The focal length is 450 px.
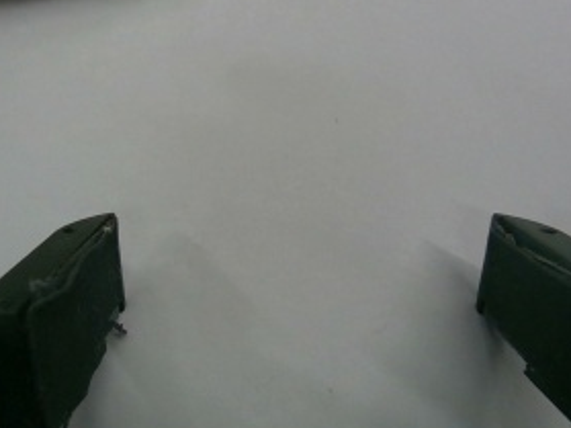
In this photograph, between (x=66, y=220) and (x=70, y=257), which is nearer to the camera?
(x=70, y=257)

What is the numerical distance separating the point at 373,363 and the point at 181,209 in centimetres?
5.9

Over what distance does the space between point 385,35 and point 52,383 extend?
0.135m

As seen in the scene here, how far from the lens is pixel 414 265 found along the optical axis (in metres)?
0.110

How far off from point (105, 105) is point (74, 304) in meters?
0.079

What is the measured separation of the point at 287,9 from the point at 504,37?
7.2 centimetres

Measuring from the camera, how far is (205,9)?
0.490ft

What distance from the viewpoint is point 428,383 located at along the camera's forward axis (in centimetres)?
9.8

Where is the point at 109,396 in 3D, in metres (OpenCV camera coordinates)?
(-0.038, 0.039, 0.093)

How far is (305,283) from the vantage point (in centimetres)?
10.7

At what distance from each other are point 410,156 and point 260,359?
0.068 m

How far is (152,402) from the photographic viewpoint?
0.093m

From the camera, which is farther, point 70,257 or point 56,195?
point 56,195

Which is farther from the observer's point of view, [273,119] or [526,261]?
[273,119]

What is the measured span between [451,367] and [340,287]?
29 mm

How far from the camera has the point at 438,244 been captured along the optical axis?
113mm

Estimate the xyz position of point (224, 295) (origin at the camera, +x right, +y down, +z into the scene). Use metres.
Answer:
(-0.015, 0.019, 0.104)

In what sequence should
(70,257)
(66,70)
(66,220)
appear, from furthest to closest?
(66,70), (66,220), (70,257)

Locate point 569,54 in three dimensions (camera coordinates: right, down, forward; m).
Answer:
(0.091, -0.051, 0.146)

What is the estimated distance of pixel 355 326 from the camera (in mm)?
103

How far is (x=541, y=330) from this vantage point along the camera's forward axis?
0.075 metres

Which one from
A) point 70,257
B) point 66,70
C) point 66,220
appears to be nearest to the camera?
point 70,257

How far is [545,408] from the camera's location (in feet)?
0.319
